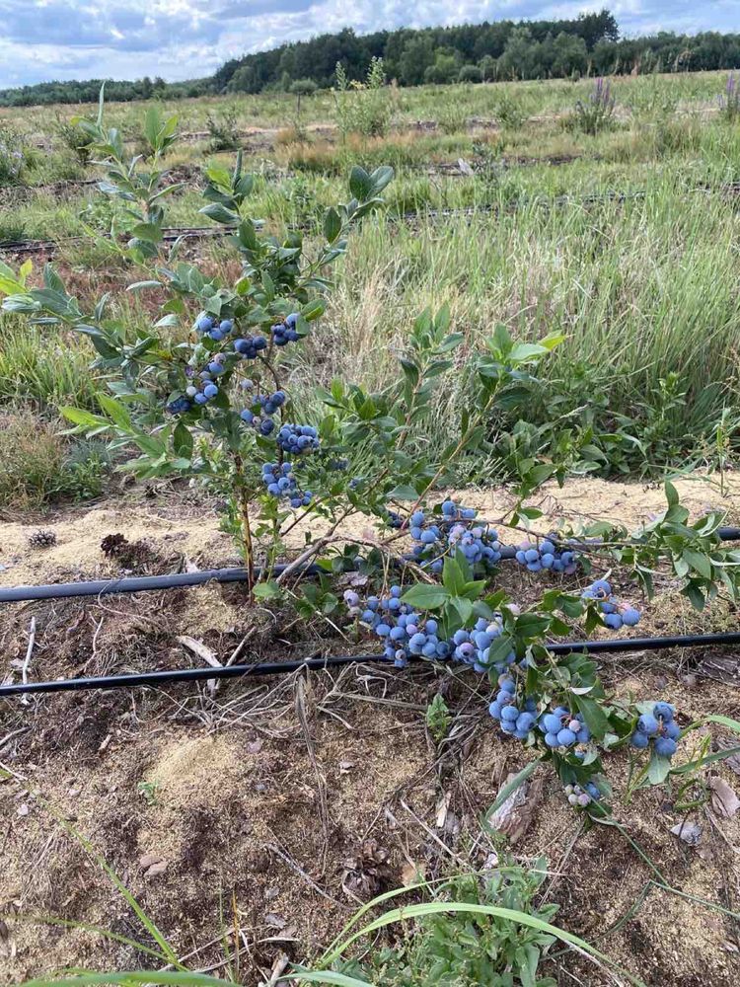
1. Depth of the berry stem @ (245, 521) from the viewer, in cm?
113.7 centimetres.
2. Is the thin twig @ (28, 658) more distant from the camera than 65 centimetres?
Yes.
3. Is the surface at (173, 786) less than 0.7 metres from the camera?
No.
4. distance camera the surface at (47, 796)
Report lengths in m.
1.004 metres.
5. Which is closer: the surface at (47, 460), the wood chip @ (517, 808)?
The wood chip @ (517, 808).
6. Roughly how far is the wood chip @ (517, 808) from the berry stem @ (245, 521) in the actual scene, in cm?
45.4 centimetres.
